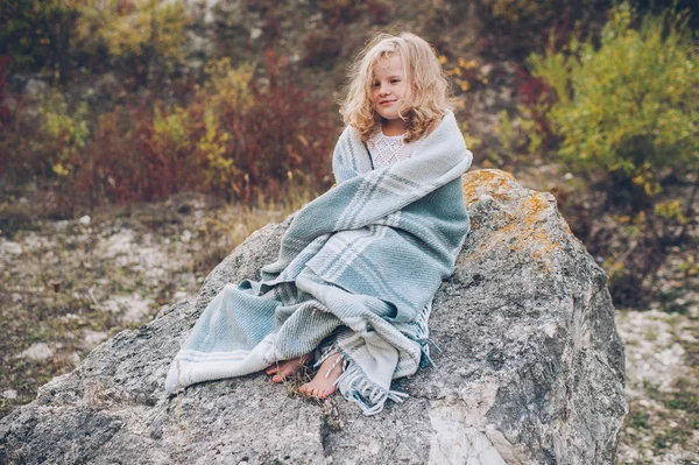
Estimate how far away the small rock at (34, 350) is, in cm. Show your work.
Endpoints: (21, 351), (53, 354)
Actual size ≈ 20.8 cm
Size in the image = √((53 - 21)² + (354 - 351)²) = 32 px
Focal length ≈ 590 px
Distance = focal length × actual size / size in the image = 590 × 20.8 / 32 = 383.5 cm
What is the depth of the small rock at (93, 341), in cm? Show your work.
Endpoints: (81, 336), (108, 336)
Actual size ≈ 18.5 cm
Size in the image = 108 - 81 = 27 px
Distance = focal length × actual size / size in the image = 590 × 18.5 / 27 = 404.3 cm
